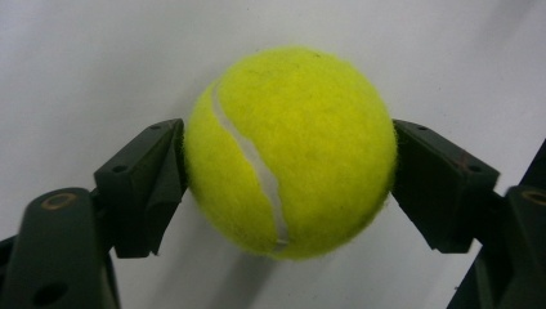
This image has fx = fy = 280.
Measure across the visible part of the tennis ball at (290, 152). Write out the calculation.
Physical span ~ 5.8 cm
Endpoints: (222, 77), (359, 229)
Apparent span = sqrt((359 - 222)**2 + (229 - 77)**2) = 205 px
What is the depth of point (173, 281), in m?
0.13
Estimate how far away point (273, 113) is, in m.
0.07
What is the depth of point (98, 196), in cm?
7.0
